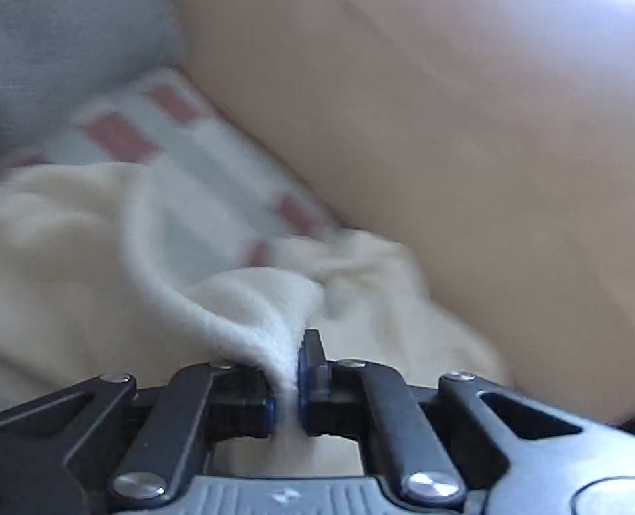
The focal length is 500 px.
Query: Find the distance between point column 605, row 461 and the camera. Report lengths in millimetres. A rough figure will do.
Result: Somewhere near 66 mm.
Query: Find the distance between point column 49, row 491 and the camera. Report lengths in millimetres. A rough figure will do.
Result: Somewhere near 58 mm.
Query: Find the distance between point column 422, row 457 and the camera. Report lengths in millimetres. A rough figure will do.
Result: Somewhere near 73 mm.
